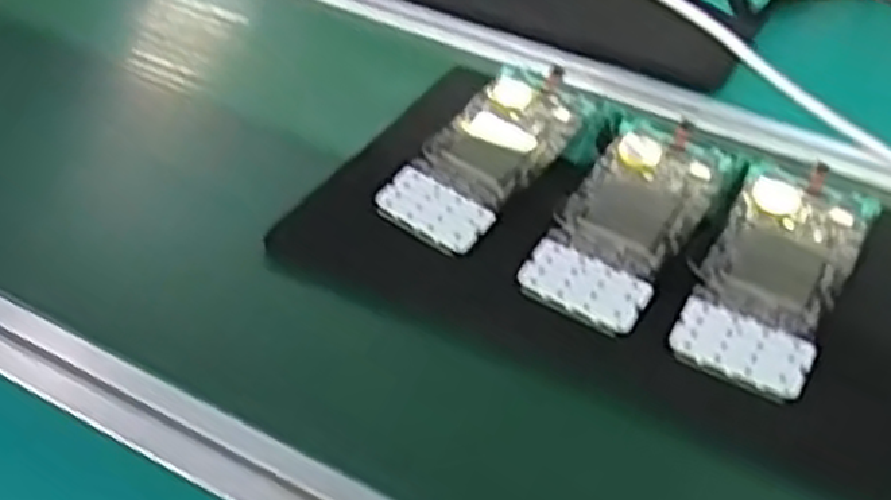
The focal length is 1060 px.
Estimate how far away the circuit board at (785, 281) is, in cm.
56.9
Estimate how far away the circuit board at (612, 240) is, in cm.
60.1
